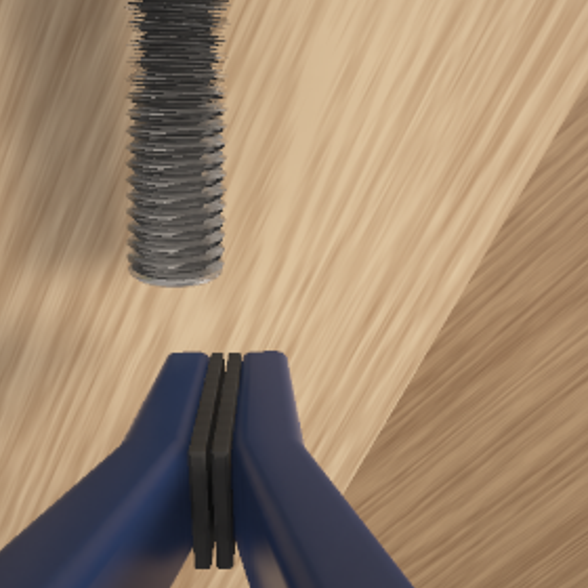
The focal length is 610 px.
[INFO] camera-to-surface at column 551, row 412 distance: 168 mm.
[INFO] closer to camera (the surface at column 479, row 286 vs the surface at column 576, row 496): The surface at column 479, row 286.
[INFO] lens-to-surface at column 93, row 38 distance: 129 mm.
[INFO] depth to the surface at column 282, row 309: 155 mm.
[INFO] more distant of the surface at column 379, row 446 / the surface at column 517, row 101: The surface at column 379, row 446.
